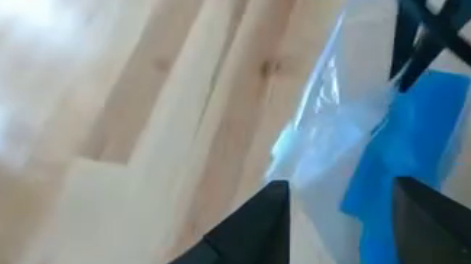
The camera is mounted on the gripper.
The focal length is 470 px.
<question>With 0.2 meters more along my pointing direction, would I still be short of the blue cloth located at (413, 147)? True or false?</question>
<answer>False</answer>
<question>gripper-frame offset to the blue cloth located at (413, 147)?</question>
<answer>The gripper should go 5.4 centimeters to the right, 4.5 centimeters down and 13.3 centimeters forward.</answer>
